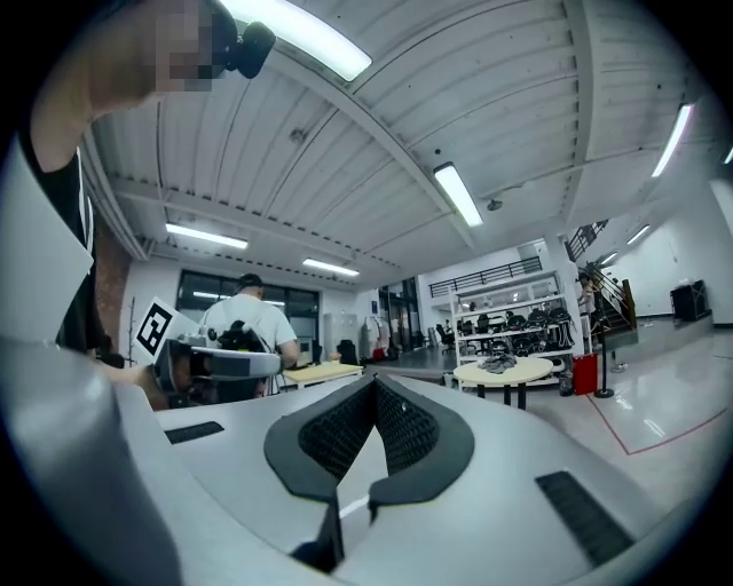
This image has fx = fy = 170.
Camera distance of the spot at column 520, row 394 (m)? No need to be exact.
Somewhere near 1.1 m.
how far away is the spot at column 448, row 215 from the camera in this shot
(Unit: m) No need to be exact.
It's roughly 2.2 m from the lens.
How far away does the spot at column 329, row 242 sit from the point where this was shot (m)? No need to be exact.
I'd estimate 2.9 m.
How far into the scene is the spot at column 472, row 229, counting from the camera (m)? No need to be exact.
Looks like 2.8 m.
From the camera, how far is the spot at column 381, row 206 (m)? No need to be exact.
Looks like 2.2 m.
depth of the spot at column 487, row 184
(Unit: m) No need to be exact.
Roughly 1.8 m from the viewpoint.
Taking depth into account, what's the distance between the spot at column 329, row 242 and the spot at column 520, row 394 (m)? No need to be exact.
3.3 m or so.
